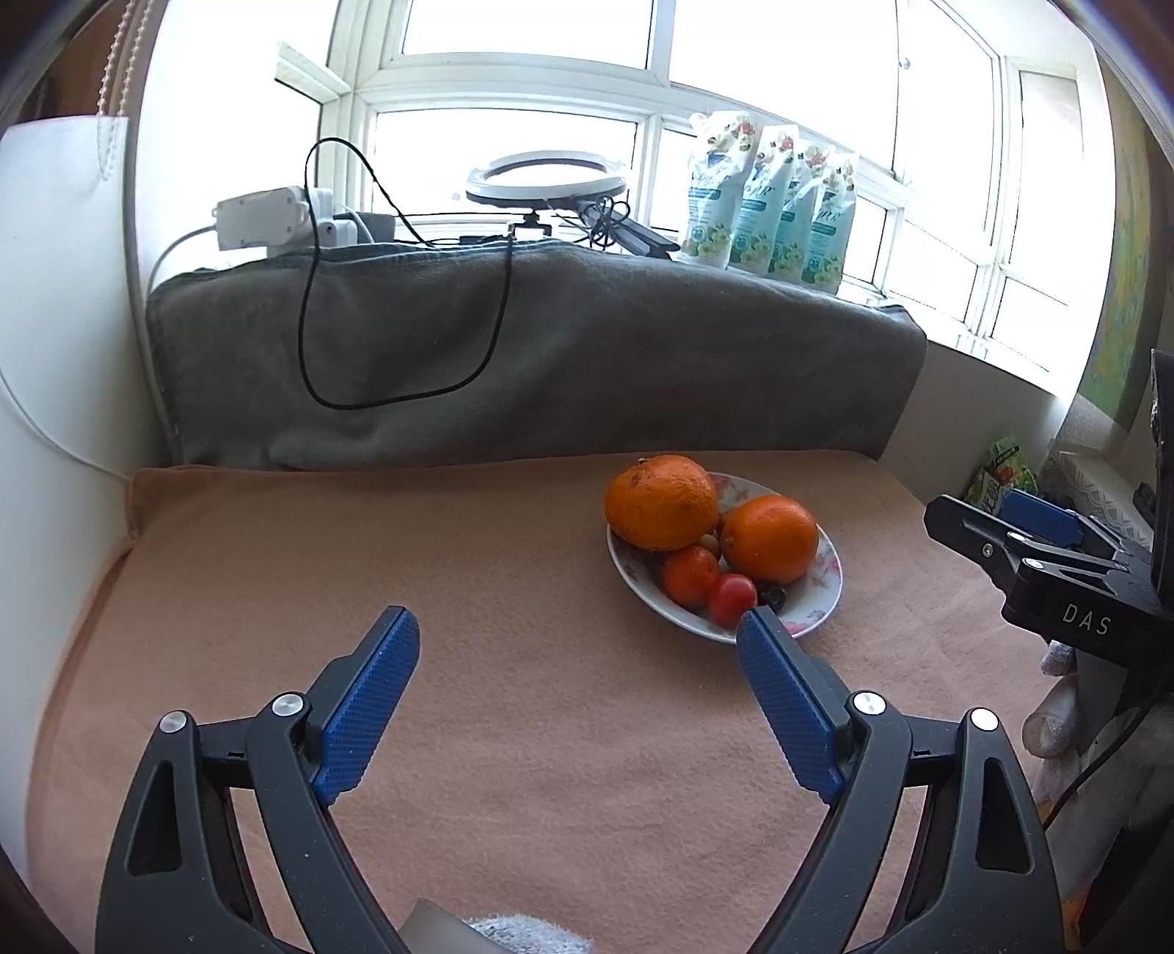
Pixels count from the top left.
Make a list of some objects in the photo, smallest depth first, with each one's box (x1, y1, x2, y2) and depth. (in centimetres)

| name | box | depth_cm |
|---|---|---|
| red tomato | [707, 574, 758, 630] | 25.1 |
| white power adapter | [214, 186, 357, 257] | 25.2 |
| orange fruit | [605, 455, 718, 552] | 26.4 |
| orange fruit | [662, 545, 721, 610] | 27.4 |
| white floral plate | [607, 473, 843, 644] | 27.6 |
| orange fruit | [721, 495, 819, 586] | 27.7 |
| gray cloth | [147, 241, 926, 470] | 34.1 |
| green detergent pouch | [677, 112, 762, 269] | 42.9 |
| green detergent pouch | [729, 125, 798, 276] | 45.5 |
| green detergent pouch | [801, 154, 858, 294] | 48.8 |
| green detergent pouch | [767, 143, 830, 283] | 49.5 |
| white ring light | [466, 150, 627, 207] | 52.0 |

